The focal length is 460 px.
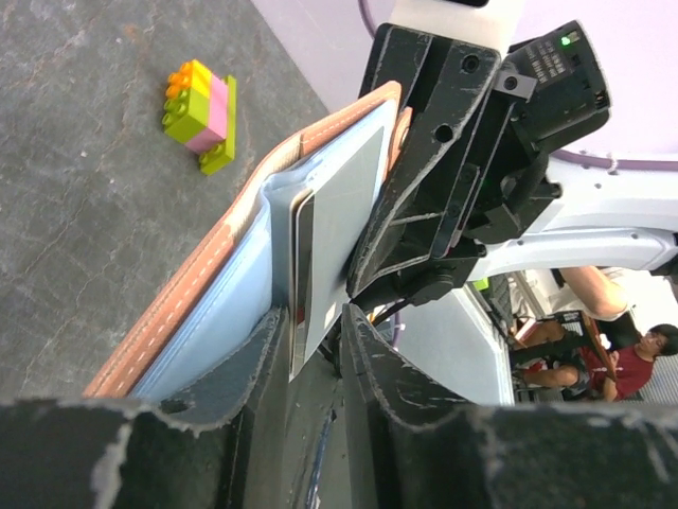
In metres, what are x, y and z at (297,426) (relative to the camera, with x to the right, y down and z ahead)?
(-0.034, 0.140, 0.370)

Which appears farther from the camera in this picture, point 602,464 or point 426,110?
point 426,110

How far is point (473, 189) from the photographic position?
0.232m

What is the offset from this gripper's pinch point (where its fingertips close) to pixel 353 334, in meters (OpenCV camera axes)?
(0.011, 0.001, -0.036)

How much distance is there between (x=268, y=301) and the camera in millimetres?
133

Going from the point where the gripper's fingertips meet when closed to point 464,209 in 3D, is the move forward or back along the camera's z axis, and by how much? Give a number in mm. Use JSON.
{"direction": "forward", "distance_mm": 88}

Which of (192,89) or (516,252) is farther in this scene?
(516,252)

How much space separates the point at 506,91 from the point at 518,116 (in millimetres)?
73

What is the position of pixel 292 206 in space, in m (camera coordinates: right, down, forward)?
(-0.012, -0.012, 0.114)

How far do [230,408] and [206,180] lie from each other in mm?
339

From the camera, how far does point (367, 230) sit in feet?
0.587

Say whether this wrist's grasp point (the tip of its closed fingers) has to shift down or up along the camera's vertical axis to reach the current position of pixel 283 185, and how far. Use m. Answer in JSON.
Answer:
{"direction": "up", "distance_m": 0.037}

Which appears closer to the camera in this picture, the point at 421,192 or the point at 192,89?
the point at 421,192

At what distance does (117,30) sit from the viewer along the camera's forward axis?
358mm

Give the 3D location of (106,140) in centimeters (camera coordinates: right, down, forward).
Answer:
(-16.2, -7.9, 31.2)

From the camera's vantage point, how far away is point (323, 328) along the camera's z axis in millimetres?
178

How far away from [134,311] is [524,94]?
25.2 cm

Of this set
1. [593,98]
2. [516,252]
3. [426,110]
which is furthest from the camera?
[516,252]

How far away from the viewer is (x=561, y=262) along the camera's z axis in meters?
0.442

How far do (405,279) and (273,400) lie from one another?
349mm

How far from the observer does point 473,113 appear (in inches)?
8.37

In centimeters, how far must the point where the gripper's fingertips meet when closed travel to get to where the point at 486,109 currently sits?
14.1

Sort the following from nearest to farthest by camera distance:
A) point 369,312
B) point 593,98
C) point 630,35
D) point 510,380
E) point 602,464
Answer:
point 602,464 < point 593,98 < point 369,312 < point 630,35 < point 510,380

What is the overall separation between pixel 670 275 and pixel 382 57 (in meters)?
0.397

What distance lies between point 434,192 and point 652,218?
0.895ft

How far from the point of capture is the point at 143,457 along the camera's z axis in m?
0.036

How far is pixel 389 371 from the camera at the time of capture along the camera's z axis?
90mm
